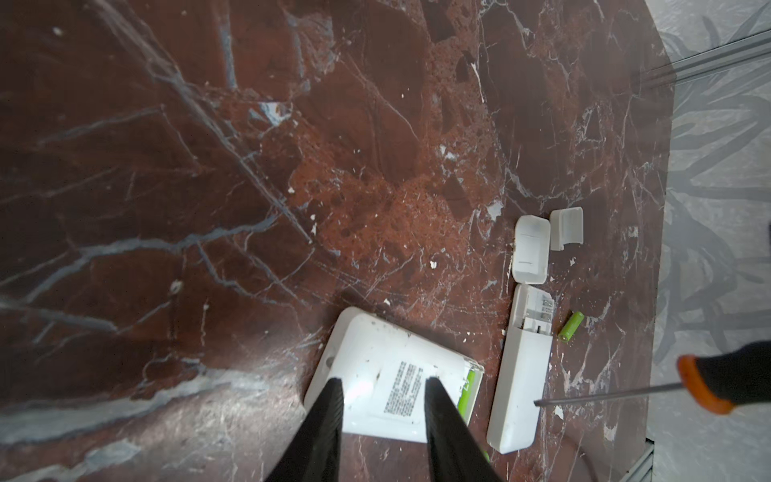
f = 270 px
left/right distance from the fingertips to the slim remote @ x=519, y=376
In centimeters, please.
right: 11.1
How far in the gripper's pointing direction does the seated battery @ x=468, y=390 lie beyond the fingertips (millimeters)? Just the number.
61
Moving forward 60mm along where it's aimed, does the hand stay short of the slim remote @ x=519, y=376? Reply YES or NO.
YES
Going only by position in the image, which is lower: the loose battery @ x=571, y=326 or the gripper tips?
the gripper tips
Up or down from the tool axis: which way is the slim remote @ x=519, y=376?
down
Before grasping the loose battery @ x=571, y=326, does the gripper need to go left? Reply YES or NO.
NO
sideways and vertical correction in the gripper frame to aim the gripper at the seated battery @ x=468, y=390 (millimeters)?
right: 60, then down: 82
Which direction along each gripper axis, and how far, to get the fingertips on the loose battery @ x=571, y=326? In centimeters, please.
right: 20.6, then down: 12.1, then forward: 15.9
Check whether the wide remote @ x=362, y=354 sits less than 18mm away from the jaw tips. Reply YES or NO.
NO
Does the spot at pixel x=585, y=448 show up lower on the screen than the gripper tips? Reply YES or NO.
YES
